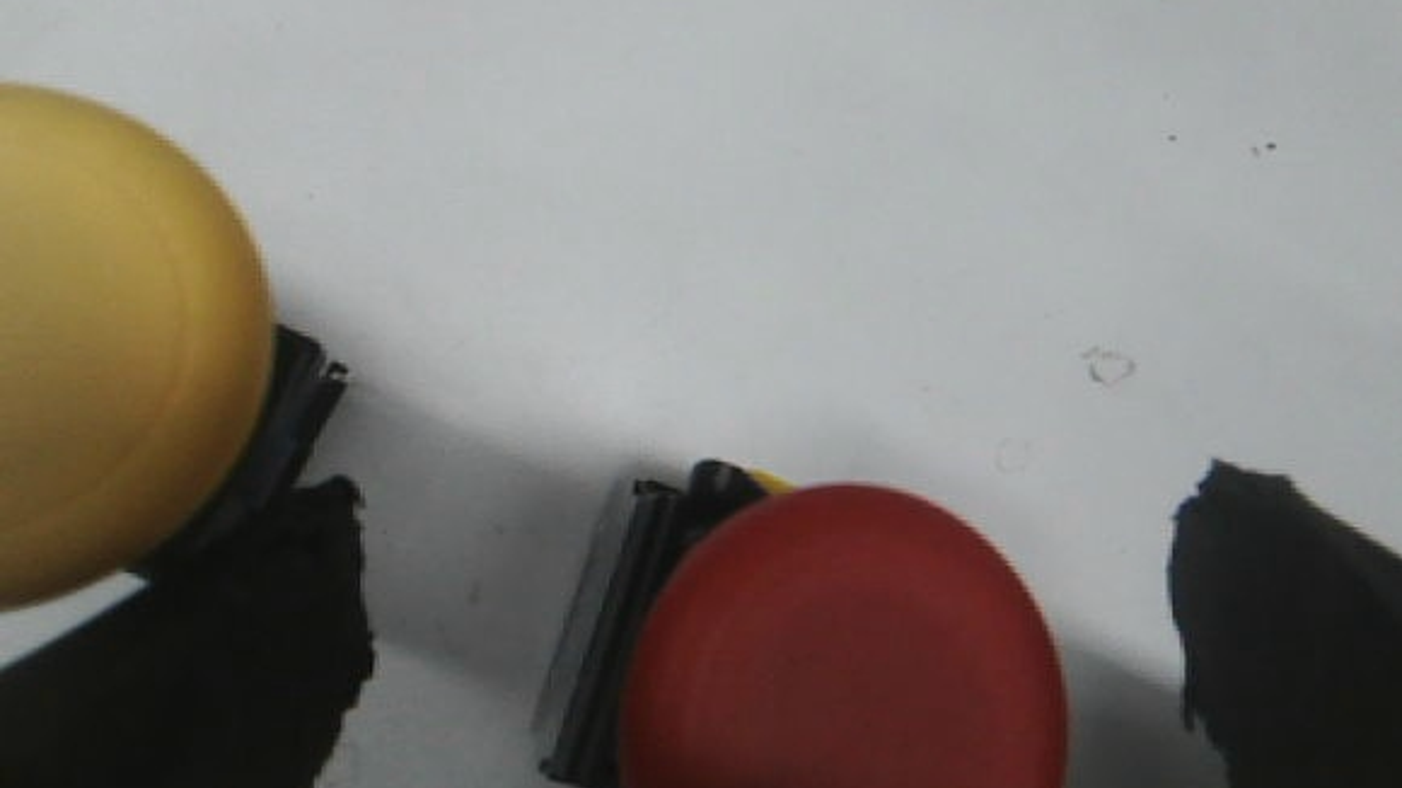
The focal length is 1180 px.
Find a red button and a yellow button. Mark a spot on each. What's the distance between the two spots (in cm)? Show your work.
Red button: pixel (839, 750), depth ≈ 9.5 cm
Yellow button: pixel (136, 317), depth ≈ 8.7 cm
Difference in the image plane ≈ 6.2 cm
Depth difference = 9.5 − 8.7 = 0.8 cm
Total distance = √(difference in the image plane² + depth difference²) = √(6.2² + 0.8²) = 6.3 cm
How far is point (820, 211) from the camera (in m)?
0.187
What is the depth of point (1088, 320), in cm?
19.7
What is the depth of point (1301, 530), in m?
0.090
